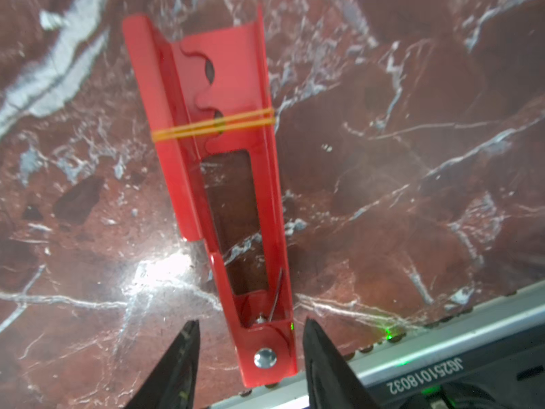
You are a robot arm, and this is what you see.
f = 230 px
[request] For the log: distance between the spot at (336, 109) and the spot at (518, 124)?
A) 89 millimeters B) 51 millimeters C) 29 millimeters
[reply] A) 89 millimeters
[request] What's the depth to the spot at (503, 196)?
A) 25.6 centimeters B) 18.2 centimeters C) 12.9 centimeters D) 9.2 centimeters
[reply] C) 12.9 centimeters
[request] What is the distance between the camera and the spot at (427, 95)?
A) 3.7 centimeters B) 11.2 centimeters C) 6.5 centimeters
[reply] B) 11.2 centimeters
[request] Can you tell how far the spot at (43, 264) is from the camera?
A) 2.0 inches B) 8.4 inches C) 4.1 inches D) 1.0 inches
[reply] C) 4.1 inches
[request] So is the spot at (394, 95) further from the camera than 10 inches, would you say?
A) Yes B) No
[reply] B) No
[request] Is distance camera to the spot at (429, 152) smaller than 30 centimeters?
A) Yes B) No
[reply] A) Yes
